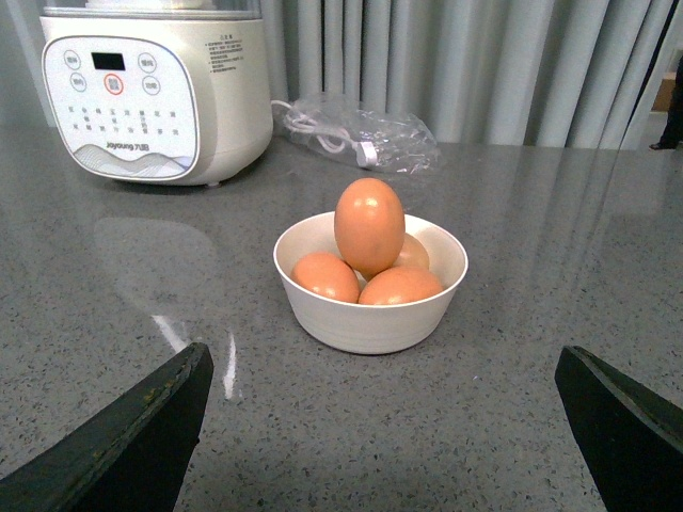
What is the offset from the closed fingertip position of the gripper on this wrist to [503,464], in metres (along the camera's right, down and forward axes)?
(0.065, 0.070, 0.091)

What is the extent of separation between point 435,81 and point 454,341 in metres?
0.498

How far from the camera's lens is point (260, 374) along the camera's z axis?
23.7 cm

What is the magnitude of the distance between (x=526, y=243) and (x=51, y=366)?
364mm

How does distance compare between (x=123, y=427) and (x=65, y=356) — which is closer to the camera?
(x=123, y=427)

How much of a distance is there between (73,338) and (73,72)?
267 millimetres

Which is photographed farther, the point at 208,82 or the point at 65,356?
the point at 208,82

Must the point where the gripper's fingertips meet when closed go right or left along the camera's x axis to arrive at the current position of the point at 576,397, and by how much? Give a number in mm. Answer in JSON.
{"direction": "right", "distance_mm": 44}

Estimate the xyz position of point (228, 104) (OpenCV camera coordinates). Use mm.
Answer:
(-112, -156, 419)

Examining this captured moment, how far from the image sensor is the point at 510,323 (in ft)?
0.915

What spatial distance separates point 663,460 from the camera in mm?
72

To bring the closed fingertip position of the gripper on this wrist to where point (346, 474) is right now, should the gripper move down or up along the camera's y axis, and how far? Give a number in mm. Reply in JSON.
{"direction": "down", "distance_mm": 72}

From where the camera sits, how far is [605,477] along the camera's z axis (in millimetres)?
85

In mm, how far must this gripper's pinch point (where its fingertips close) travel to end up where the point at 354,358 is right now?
152

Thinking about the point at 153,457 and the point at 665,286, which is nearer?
the point at 153,457

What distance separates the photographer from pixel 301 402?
221 millimetres

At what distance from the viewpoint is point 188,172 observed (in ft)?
1.380

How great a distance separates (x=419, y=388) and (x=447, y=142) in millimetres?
513

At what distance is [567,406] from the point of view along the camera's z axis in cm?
9.7

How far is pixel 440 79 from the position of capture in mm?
632

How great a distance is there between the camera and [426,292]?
0.783 feet

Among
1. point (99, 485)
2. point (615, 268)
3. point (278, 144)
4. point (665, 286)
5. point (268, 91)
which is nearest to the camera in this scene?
point (99, 485)

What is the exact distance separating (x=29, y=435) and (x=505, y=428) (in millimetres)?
231

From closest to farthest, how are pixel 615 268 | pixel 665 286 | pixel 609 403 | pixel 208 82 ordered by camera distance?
pixel 609 403 < pixel 665 286 < pixel 615 268 < pixel 208 82

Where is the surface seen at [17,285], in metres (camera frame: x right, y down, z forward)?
(-0.238, 0.018, 0.309)

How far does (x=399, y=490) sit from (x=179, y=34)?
0.389 meters

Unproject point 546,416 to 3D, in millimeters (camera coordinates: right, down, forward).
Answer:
(104, 79, 214)
